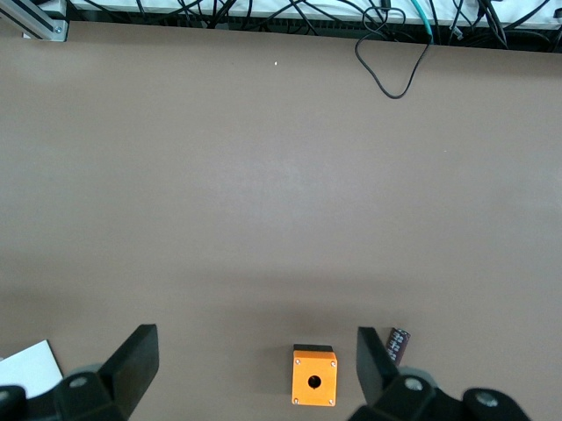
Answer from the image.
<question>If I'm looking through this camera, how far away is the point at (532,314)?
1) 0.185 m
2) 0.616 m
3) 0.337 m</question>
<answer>2</answer>
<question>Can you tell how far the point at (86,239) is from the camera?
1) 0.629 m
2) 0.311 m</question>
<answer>1</answer>
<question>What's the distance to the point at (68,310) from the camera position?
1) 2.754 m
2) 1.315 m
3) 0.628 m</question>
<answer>3</answer>
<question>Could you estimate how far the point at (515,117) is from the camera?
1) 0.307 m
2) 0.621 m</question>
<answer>2</answer>
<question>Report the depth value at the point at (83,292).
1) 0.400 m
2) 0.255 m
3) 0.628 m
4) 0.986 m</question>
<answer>3</answer>
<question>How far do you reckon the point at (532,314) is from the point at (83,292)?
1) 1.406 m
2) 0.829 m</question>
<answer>2</answer>
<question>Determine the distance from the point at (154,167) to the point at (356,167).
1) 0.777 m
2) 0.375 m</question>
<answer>2</answer>
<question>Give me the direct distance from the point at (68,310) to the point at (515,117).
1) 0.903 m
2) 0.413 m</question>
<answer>1</answer>
